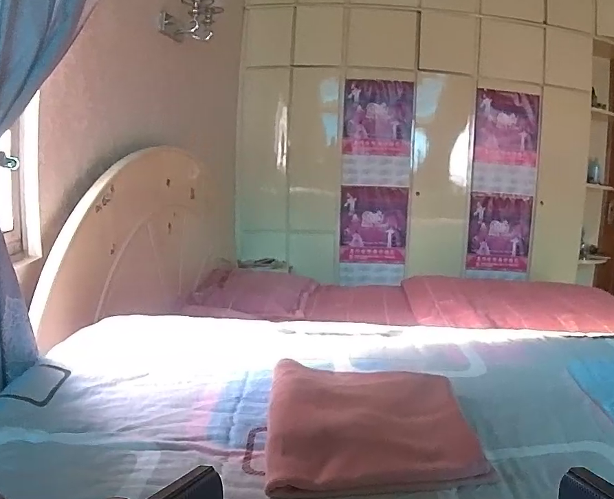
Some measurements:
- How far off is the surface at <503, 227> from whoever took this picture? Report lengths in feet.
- Maybe 9.8 feet.
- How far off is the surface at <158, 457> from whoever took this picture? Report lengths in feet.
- Maybe 1.7 feet.
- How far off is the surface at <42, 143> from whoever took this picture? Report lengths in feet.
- Maybe 3.5 feet.
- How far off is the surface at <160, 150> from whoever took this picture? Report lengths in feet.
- Maybe 5.3 feet.
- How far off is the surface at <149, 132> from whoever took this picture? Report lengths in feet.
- Maybe 5.6 feet.
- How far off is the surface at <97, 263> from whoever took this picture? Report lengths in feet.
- Maybe 4.0 feet.
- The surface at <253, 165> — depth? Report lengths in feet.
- Somewhere near 9.6 feet.
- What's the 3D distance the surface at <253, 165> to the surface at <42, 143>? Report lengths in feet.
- roughly 6.2 feet
